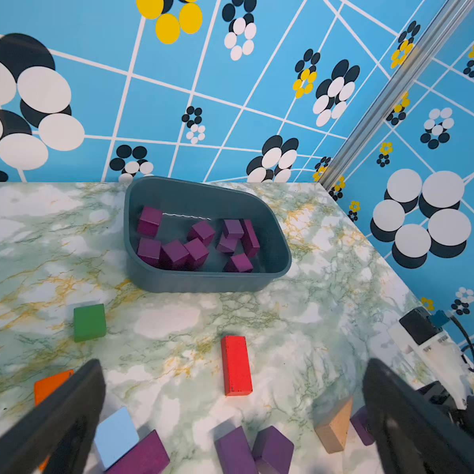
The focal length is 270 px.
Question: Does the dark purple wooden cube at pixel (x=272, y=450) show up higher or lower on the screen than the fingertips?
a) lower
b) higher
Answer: a)

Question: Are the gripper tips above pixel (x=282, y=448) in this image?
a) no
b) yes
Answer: b)

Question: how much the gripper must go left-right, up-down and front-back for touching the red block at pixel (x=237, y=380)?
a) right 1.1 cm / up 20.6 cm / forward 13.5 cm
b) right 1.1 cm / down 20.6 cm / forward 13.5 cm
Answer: b)

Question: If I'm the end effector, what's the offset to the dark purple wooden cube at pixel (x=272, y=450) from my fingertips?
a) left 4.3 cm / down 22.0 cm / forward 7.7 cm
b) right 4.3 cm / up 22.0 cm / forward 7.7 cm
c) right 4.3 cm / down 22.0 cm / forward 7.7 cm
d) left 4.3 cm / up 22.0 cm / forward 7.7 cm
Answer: c)

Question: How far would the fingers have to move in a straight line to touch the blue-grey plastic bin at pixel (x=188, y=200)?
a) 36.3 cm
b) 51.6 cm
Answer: a)

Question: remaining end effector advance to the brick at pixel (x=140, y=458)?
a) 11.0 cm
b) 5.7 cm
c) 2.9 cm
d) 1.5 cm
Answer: b)

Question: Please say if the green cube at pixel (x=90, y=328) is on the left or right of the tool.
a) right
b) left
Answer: b)

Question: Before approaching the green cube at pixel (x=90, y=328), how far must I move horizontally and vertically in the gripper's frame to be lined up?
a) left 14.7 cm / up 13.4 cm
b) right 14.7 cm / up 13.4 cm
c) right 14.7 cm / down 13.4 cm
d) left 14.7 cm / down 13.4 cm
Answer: d)

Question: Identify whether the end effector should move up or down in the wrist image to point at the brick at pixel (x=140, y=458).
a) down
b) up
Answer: a)

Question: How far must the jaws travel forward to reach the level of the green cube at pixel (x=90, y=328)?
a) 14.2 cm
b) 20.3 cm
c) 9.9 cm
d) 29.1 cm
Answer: a)

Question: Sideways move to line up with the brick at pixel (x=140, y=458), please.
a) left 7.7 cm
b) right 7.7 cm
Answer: a)

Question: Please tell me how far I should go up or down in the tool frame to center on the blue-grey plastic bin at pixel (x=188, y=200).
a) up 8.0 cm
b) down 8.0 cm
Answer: b)

